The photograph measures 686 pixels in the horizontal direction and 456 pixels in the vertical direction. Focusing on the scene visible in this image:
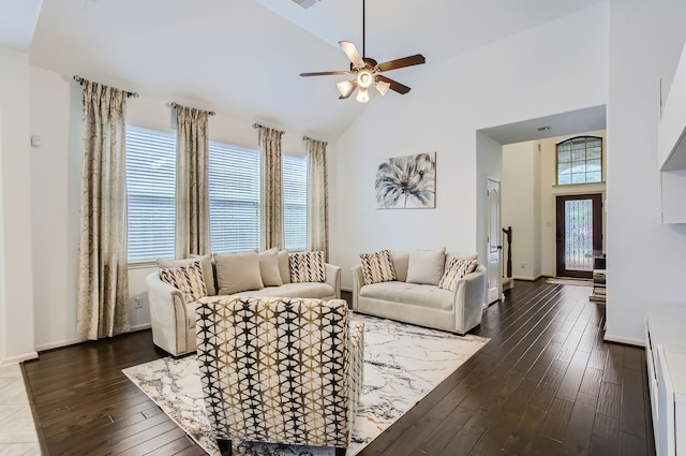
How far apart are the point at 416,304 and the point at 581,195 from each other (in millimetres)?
6359

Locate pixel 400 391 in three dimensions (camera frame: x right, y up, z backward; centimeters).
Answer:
(45, -128, -263)

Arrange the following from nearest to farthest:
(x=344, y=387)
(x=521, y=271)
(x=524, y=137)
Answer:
(x=344, y=387), (x=524, y=137), (x=521, y=271)

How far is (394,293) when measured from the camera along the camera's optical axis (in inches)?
177

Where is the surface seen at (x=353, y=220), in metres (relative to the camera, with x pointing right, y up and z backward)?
(0.20, 0.14, -6.45)

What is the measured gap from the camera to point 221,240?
497cm

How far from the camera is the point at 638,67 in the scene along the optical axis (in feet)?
11.4

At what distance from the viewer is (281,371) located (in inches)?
65.5

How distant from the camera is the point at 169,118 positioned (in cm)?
436

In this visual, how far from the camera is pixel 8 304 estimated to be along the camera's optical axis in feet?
10.3

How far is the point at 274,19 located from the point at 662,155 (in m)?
4.00

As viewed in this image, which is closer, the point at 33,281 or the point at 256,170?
the point at 33,281

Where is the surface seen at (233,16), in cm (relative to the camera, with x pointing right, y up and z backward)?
(-123, 236, -376)

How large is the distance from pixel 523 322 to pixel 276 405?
387 centimetres

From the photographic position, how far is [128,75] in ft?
12.7

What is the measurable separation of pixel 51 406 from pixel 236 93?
3.98 metres

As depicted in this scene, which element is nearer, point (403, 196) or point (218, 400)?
point (218, 400)

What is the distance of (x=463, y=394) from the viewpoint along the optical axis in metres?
2.60

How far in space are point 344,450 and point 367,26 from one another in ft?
14.8

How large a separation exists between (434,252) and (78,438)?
13.6 ft

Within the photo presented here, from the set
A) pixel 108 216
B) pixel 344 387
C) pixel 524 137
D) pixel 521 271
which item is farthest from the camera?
pixel 521 271

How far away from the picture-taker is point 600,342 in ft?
12.1

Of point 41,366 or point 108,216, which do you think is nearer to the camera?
point 41,366
